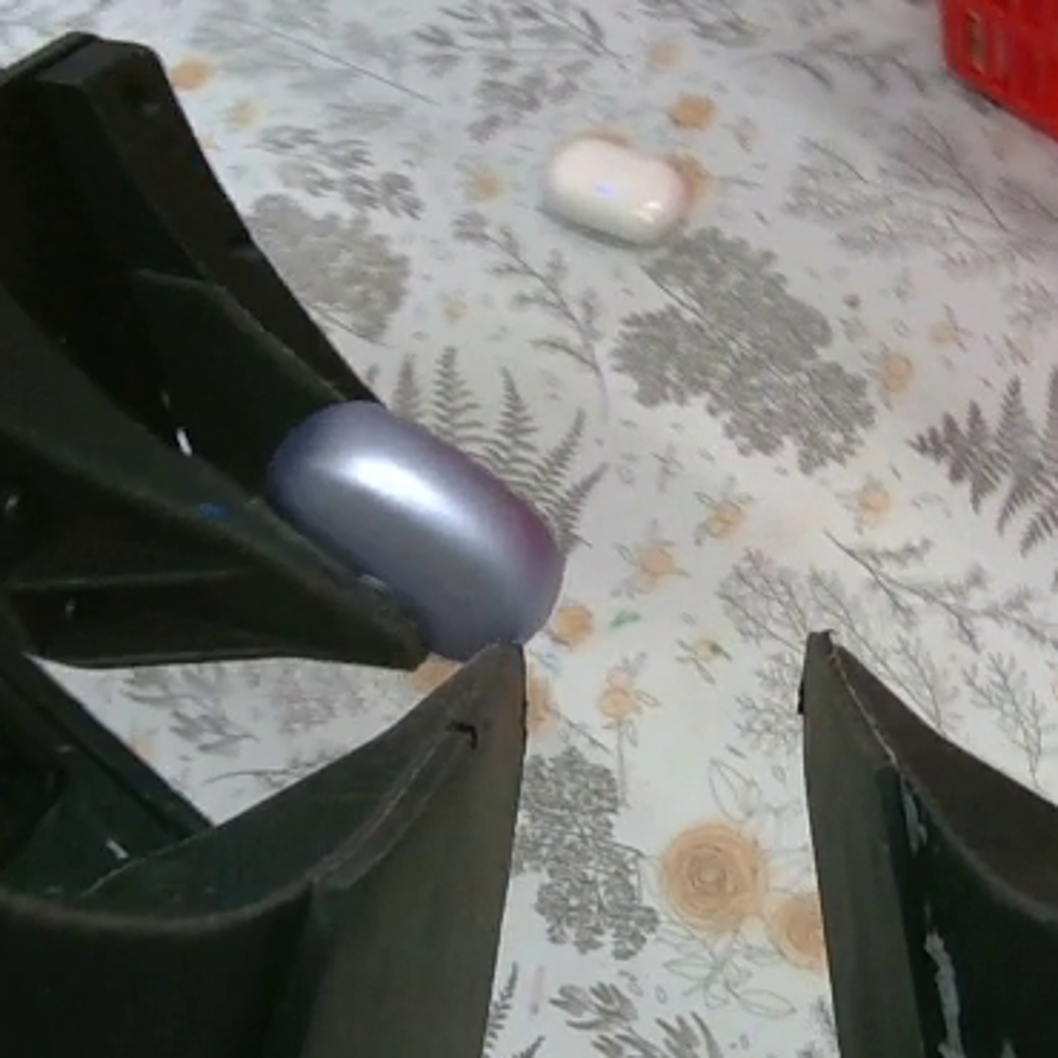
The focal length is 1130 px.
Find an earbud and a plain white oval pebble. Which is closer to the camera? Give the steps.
Earbud: pixel (370, 484), depth ≈ 21.3 cm
Plain white oval pebble: pixel (604, 187), depth ≈ 50.3 cm
Compare the depths: 21.3 < 50.3
Answer: earbud
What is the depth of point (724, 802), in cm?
43.7
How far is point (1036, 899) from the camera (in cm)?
6.7
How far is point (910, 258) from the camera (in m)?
0.49
